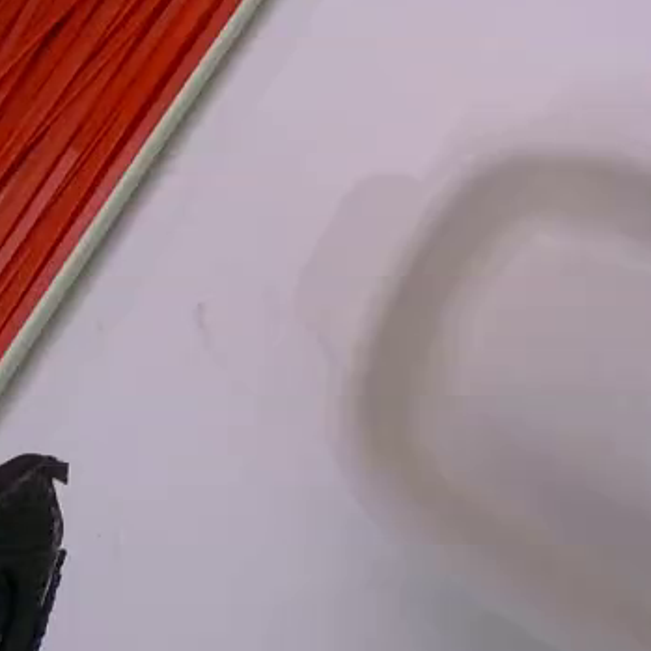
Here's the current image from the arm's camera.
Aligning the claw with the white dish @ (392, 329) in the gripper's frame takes 7 mm left and 62 mm down.
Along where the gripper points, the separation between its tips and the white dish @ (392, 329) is 130 mm.
